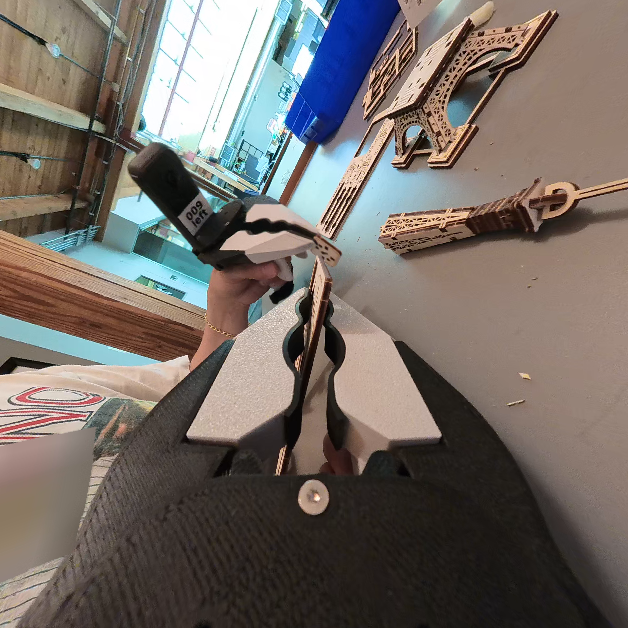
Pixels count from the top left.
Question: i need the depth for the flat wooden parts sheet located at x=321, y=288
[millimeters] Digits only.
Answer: 104

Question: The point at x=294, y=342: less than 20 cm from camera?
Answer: yes

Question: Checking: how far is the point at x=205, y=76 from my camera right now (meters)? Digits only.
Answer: 4.682

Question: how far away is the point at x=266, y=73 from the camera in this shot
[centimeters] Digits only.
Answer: 490.5

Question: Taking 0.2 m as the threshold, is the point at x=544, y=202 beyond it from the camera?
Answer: no

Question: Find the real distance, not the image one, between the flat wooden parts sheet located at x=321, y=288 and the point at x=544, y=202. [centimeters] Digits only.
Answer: 8.4

